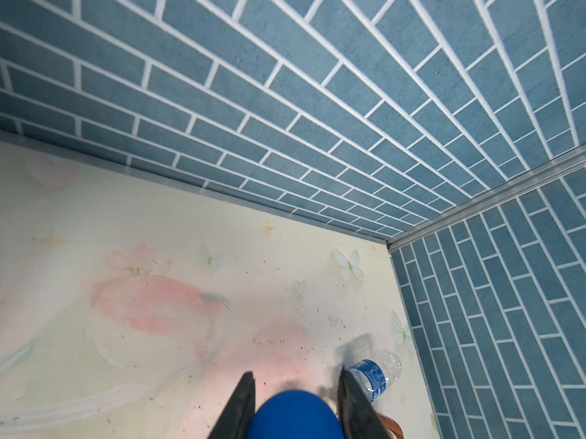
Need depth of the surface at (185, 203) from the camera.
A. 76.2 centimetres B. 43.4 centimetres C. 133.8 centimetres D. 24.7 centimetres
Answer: B. 43.4 centimetres
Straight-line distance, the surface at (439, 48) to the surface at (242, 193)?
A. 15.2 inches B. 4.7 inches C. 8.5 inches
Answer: A. 15.2 inches
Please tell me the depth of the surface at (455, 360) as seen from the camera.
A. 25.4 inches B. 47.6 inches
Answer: A. 25.4 inches
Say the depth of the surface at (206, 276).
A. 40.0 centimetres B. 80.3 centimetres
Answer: A. 40.0 centimetres
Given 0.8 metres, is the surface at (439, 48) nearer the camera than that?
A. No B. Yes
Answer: B. Yes
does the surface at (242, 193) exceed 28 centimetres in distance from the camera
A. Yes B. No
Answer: A. Yes
